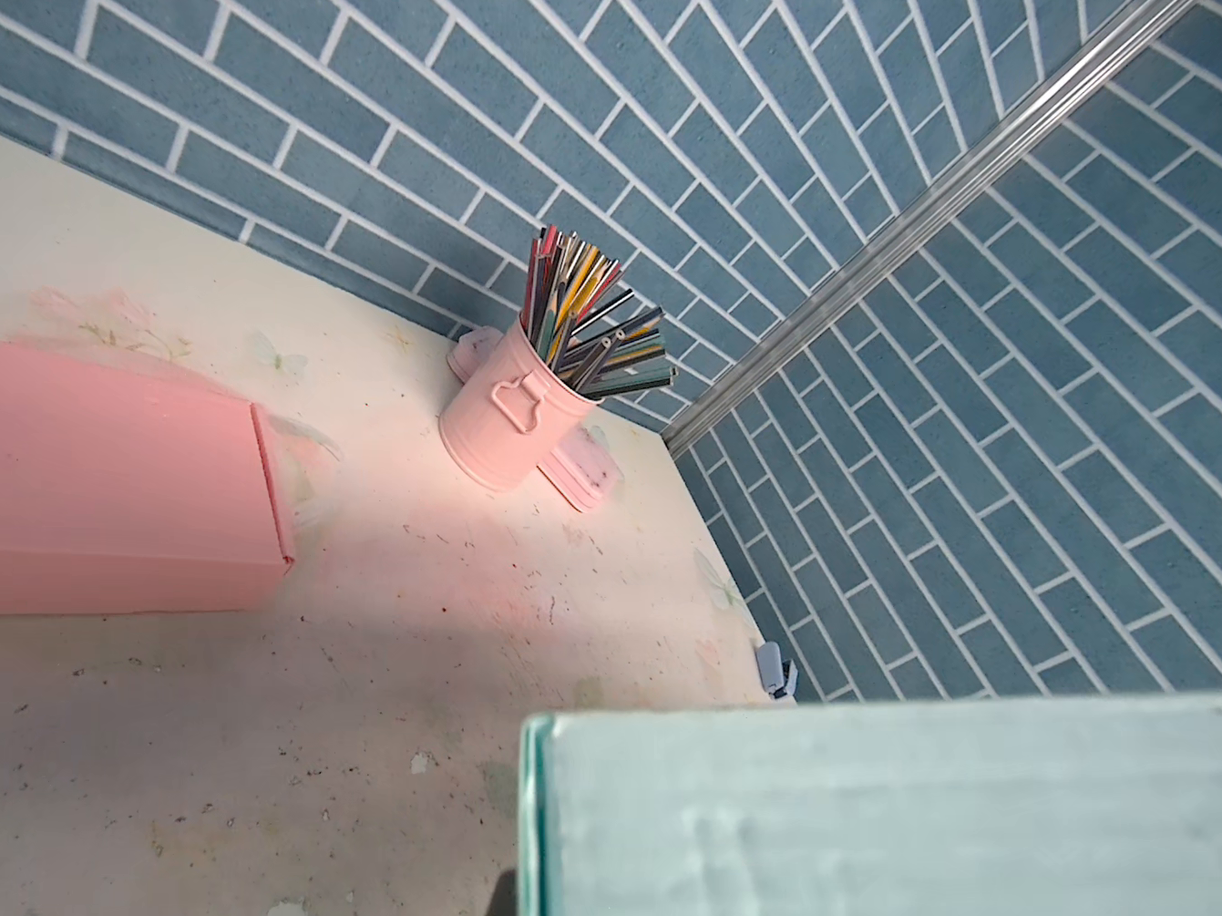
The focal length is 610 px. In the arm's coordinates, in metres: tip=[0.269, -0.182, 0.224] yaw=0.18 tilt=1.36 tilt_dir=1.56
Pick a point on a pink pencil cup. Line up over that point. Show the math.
Pink pencil cup: at (515, 408)
Going straight down, the gripper lands at: (537, 896)
Offset right in the picture ~ 0.092 m, ignoring height (the point only appears left of the landing spot because of the viewpoint)
Offset up in the picture ~ 0.390 m
Picture right, in the arm's axes = (cos(yaw), sin(yaw)) = (cos(0.18), sin(0.18)) = (0.984, 0.179)
Picture up, in the arm's axes = (-sin(yaw), cos(yaw)) = (-0.179, 0.984)
Move = offset right * picture right + offset up * picture up = 0.092 * (0.984, 0.179) + 0.390 * (-0.179, 0.984) = (0.021, 0.400) m
Goal = tip + move = (0.269, -0.182) + (0.021, 0.400) = (0.290, 0.218) m
Length of the move = sqrt(0.021**2 + 0.400**2) = 0.401 m
Already lined up (within 0.02 m)? 0.401 >= 0.02, so no
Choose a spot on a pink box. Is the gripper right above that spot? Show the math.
Pink box: at (53, 484)
Going straight down, the gripper lands at: (537, 896)
Offset right in the picture ~ -0.114 m
Offset up in the picture ~ 0.168 m
Picture right, in the arm's axes = (cos(yaw), sin(yaw)) = (cos(0.18), sin(0.18)) = (0.984, 0.179)
Picture up, in the arm's axes = (-sin(yaw), cos(yaw)) = (-0.179, 0.984)
Move = offset right * picture right + offset up * picture up = -0.114 * (0.984, 0.179) + 0.168 * (-0.179, 0.984) = (-0.142, 0.145) m
Goal = tip + move = (0.269, -0.182) + (-0.142, 0.145) = (0.127, -0.037) m
Length of the move = sqrt((-0.142)**2 + 0.145**2) = 0.203 m
Lined up (within 0.02 m)? 0.203 >= 0.02, so no
